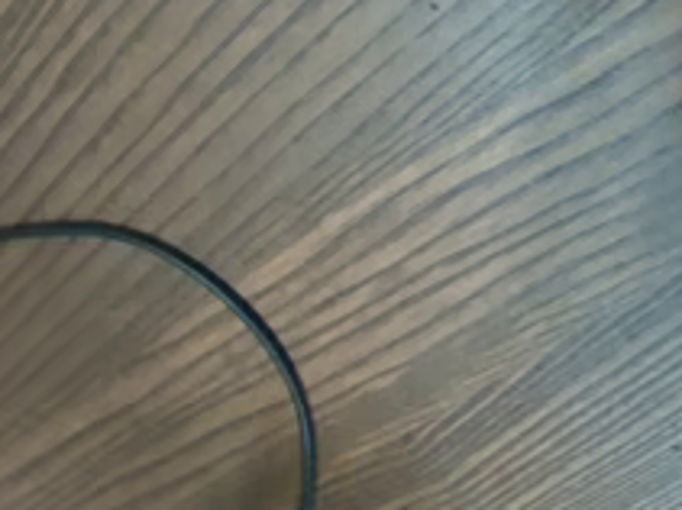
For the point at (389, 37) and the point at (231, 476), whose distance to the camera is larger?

point at (231, 476)

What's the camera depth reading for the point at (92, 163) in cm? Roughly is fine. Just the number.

35

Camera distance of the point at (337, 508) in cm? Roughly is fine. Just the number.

37

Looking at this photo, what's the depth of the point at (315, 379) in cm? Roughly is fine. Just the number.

35

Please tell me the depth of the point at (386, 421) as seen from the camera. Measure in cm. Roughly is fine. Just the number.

35

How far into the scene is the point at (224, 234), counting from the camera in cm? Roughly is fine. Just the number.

34

